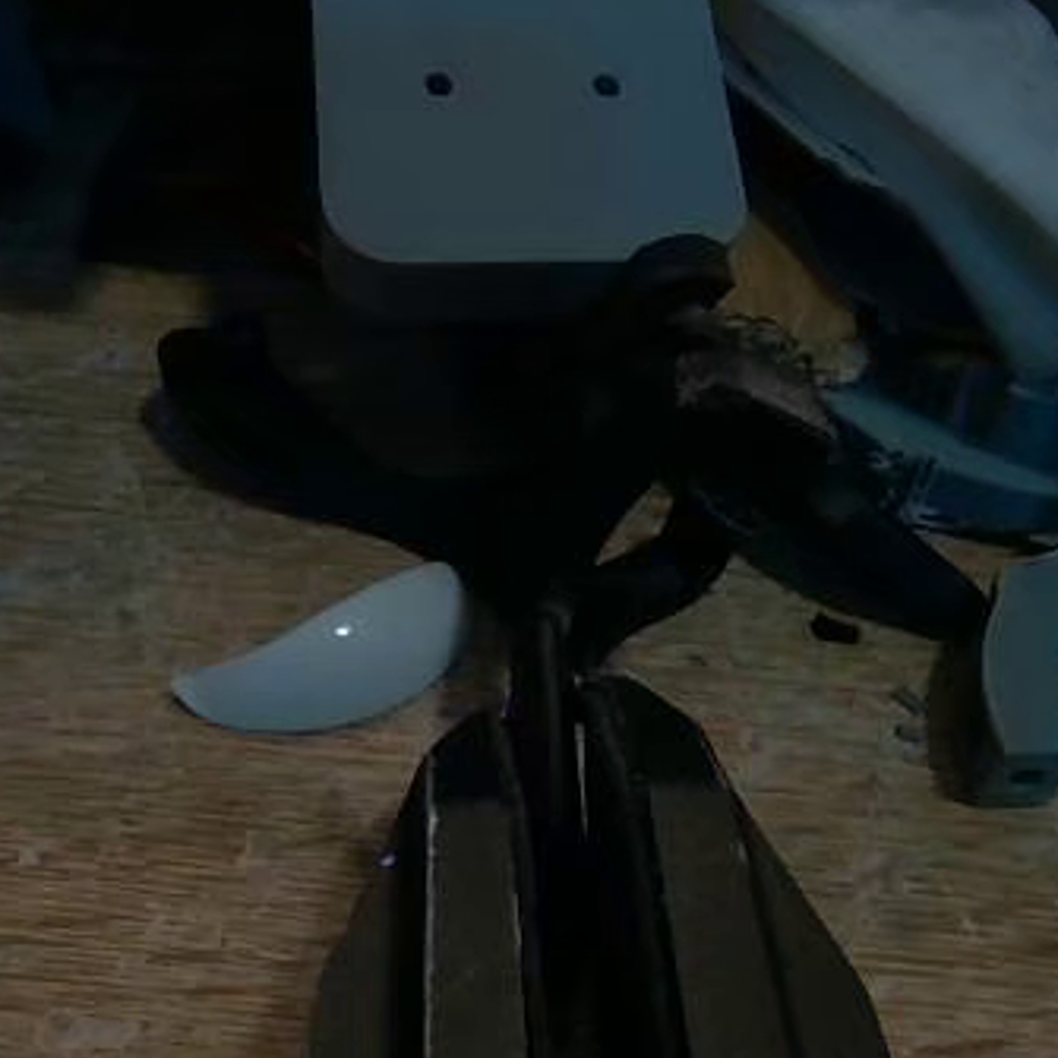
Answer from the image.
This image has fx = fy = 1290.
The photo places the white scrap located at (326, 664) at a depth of 13.2 centimeters.
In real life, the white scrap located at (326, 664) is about 2.8 centimeters long.
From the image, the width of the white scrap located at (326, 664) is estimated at 1.2 centimeters.
